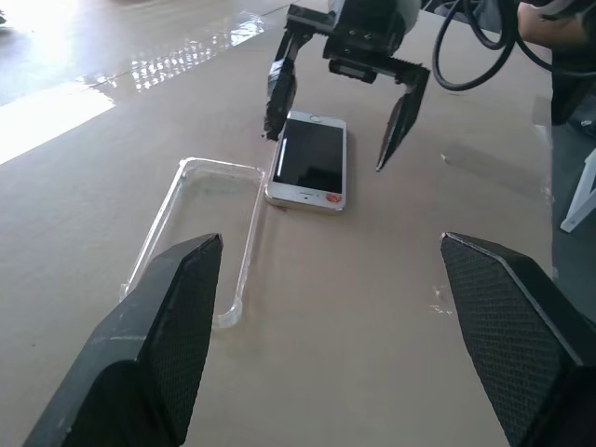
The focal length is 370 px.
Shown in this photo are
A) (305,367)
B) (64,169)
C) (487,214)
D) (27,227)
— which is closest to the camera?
(305,367)

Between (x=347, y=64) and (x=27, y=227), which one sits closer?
(x=27, y=227)

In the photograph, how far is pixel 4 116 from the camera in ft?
0.875

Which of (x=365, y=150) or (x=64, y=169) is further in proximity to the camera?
(x=365, y=150)

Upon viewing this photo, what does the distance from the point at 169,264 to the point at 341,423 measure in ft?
0.401

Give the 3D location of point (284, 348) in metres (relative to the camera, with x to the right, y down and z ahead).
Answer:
(-0.007, 0.061, 0.179)

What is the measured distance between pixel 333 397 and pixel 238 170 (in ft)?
0.548

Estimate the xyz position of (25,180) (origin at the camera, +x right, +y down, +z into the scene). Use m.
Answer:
(-0.170, -0.028, 0.227)

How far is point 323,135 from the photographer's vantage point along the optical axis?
1.008 feet

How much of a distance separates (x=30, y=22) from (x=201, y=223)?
344mm

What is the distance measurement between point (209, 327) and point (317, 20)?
22.3cm

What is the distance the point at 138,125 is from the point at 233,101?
8.9 cm

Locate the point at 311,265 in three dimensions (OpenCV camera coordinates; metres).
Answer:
(0.008, 0.024, 0.218)

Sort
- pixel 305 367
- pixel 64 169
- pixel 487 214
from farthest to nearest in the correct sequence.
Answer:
pixel 487 214 > pixel 64 169 > pixel 305 367

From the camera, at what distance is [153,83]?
0.335 meters

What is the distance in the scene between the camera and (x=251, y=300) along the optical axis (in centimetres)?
19.6

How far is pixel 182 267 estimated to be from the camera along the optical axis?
0.076 m

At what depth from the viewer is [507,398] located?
71mm

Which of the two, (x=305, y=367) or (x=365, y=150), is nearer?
(x=305, y=367)

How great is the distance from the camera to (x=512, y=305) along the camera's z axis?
0.230 ft

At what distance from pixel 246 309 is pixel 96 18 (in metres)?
0.421

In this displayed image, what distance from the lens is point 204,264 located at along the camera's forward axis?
86 mm

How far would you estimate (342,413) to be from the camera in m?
0.161
